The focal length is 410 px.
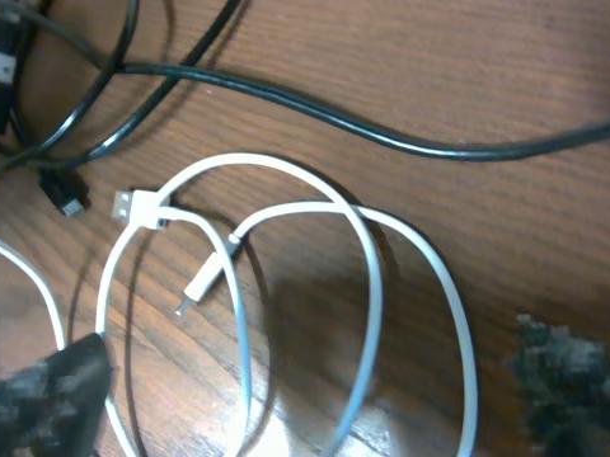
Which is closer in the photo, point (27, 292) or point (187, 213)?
point (187, 213)

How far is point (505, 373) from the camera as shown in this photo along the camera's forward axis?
0.341 ft

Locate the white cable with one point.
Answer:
(247,161)

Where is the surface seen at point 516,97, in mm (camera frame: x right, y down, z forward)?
(60, -37, 115)

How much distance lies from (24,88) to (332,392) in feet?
0.710

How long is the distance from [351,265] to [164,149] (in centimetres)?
9.1

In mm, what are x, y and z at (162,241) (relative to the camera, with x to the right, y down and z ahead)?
(-54, 5, 157)

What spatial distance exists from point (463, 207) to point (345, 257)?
0.037m

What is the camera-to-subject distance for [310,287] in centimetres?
12.9

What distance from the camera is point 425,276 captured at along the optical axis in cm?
11.6

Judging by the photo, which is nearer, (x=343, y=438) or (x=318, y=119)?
(x=343, y=438)

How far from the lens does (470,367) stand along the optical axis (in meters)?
0.106

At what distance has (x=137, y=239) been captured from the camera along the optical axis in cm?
16.2

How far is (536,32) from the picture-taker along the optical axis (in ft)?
0.381

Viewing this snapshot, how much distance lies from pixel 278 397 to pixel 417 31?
12.3 centimetres

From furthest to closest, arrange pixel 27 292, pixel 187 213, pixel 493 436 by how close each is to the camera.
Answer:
pixel 27 292, pixel 187 213, pixel 493 436

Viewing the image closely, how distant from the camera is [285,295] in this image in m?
0.132

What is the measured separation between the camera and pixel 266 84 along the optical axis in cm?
14.8
